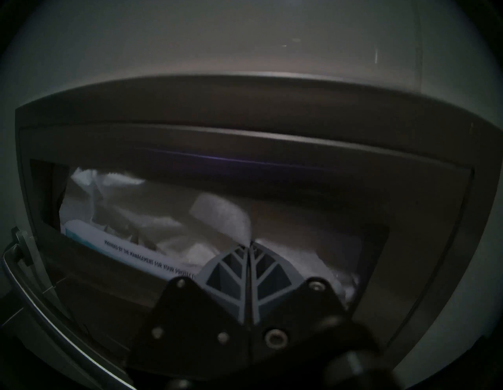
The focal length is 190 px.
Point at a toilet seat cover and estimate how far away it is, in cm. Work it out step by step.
Position in the image: (222, 215)
Edge pixels: (195, 200), (251, 232)
Size in pixels = √((251 − 195)² + (232 − 200)²) = 64 px
Physical size ≈ 4.4 cm
Distance = focal length × physical size / size in pixels = 190 × 4.4 / 64 = 13.1 cm
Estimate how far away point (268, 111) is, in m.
0.08
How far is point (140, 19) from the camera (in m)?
0.09
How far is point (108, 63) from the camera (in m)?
0.10
